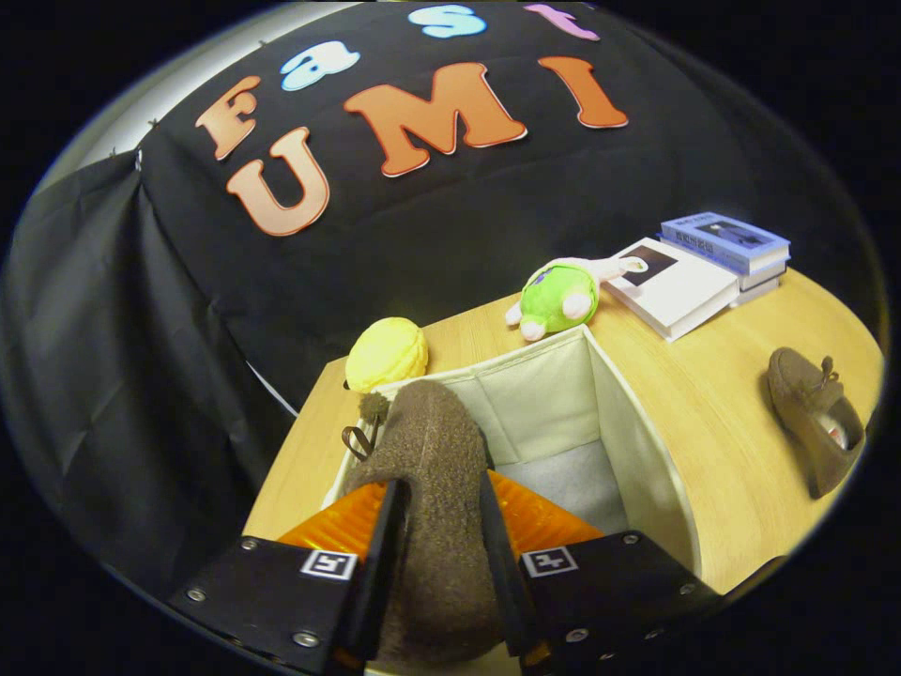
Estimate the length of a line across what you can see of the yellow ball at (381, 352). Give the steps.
Actual size ≈ 15.0 cm
Endpoints: (345, 364), (425, 340)
Size in pixels = √((425 − 345)² + (364 − 340)²) = 84 px
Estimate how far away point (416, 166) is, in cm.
56.5
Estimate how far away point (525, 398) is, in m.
0.251
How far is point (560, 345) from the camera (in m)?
0.222
